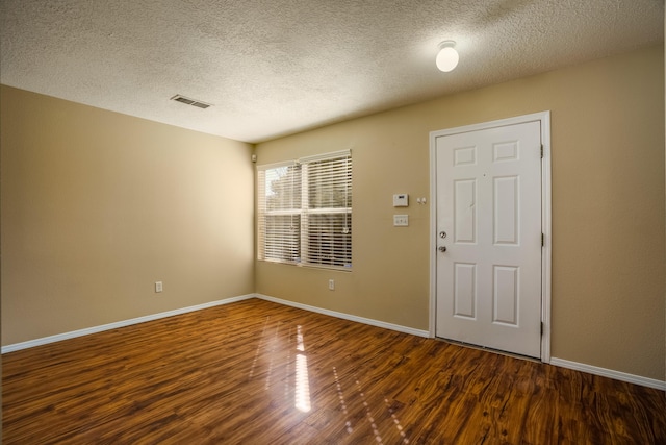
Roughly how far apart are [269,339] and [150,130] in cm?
289

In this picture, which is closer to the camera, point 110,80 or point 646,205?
point 646,205

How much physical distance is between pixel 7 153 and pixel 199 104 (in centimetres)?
178

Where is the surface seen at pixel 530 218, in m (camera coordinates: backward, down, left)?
(-2.97, -0.04, -1.74)

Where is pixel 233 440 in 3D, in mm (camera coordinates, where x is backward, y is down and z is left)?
(-1975, 1274, 582)

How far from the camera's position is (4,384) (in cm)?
261

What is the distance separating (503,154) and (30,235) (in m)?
4.58

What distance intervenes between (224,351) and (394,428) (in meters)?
1.81

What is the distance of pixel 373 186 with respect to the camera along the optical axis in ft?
13.0

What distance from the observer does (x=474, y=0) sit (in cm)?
206

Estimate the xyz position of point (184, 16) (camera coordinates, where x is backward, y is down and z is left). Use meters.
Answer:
(-2.20, -1.34, 0.97)

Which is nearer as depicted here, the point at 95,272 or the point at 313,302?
the point at 95,272

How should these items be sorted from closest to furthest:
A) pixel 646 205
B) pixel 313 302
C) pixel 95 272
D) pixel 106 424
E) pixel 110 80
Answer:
pixel 106 424 → pixel 646 205 → pixel 110 80 → pixel 95 272 → pixel 313 302

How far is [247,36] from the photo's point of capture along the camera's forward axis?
7.91 ft

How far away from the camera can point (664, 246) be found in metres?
2.46

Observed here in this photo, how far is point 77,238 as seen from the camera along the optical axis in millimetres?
3586

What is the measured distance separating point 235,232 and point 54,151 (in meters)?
2.33

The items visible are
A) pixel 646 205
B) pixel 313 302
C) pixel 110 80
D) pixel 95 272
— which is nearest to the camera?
pixel 646 205

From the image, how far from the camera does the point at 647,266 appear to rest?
2512 mm

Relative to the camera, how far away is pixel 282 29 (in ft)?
7.66

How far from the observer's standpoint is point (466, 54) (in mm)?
2643

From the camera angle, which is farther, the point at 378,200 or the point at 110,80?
the point at 378,200

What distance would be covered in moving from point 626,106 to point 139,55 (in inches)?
150
